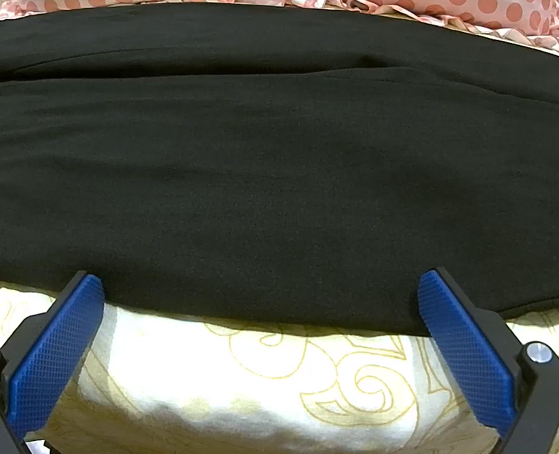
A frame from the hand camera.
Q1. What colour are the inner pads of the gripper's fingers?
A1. Blue

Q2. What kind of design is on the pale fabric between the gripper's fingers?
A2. Swirling scroll outlines

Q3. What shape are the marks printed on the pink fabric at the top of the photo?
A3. Round dots

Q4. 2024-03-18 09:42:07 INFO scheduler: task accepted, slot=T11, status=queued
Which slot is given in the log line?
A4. T11

Q5. Is the surface at (337, 83) nearer to the camera than the surface at (205, 353), or the other way round?
A5. The surface at (205, 353), I think.

